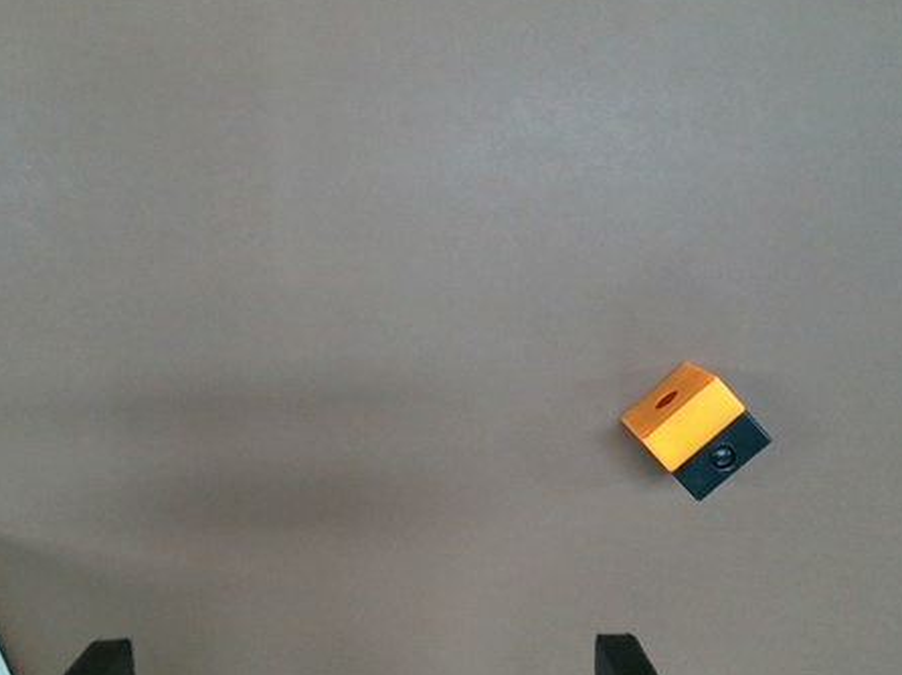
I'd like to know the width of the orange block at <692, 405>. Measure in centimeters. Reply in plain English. Somewhere near 7.1 cm.
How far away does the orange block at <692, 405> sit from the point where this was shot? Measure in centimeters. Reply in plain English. The depth is 56.9 cm.
